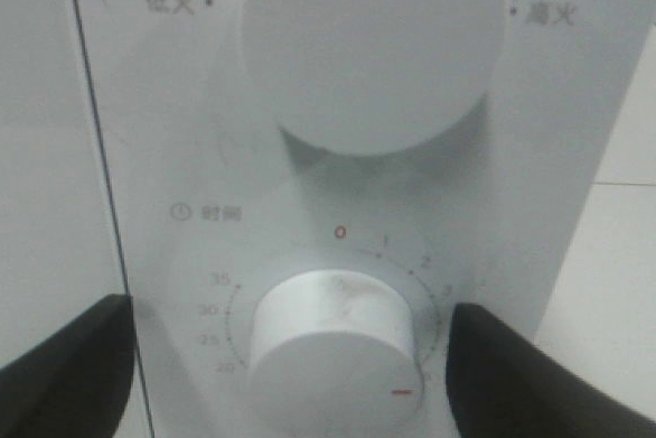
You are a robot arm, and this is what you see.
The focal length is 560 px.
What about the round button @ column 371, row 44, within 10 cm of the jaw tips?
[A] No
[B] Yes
[B]
